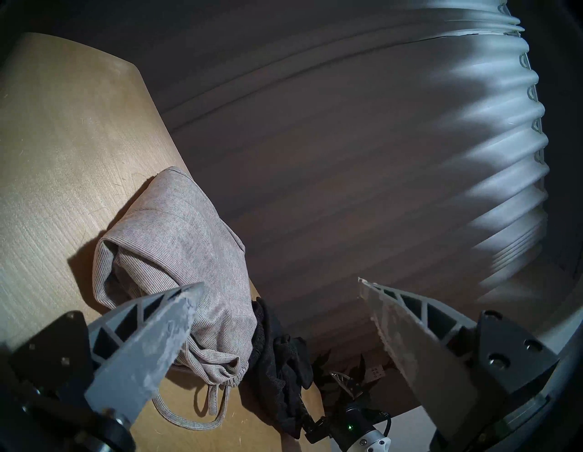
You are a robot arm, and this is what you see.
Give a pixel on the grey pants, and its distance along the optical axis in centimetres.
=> [176, 240], 19.3cm
